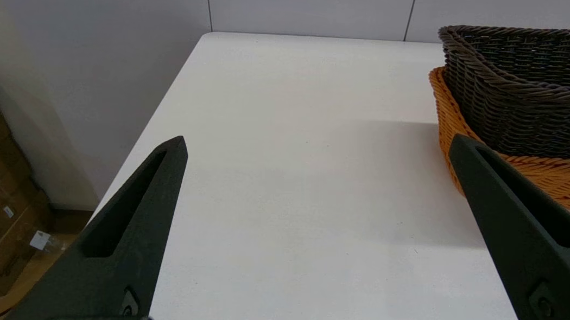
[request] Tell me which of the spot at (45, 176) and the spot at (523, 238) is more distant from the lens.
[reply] Between the spot at (523, 238) and the spot at (45, 176), the one that lies farther from the camera is the spot at (45, 176).
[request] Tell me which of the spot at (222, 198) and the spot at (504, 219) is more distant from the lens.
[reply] Between the spot at (504, 219) and the spot at (222, 198), the one that lies farther from the camera is the spot at (222, 198).
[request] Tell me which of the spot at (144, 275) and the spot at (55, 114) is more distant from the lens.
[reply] Between the spot at (55, 114) and the spot at (144, 275), the one that lies farther from the camera is the spot at (55, 114).
